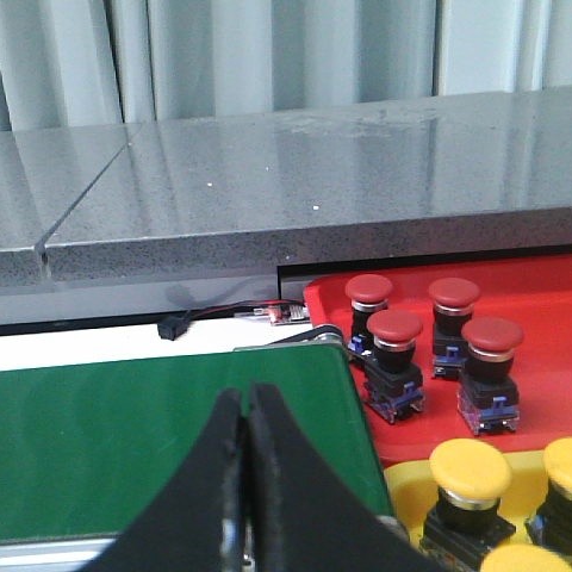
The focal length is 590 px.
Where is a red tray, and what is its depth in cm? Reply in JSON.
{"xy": [567, 300], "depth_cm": 56.7}
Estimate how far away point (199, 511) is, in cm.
7.2
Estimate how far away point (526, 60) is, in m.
1.097
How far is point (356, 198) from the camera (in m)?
0.607
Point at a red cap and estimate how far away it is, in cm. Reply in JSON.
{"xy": [368, 288], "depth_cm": 45.9}
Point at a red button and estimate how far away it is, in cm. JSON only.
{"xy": [397, 327], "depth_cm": 40.7}
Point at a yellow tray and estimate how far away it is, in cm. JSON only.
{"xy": [410, 482], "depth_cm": 34.6}
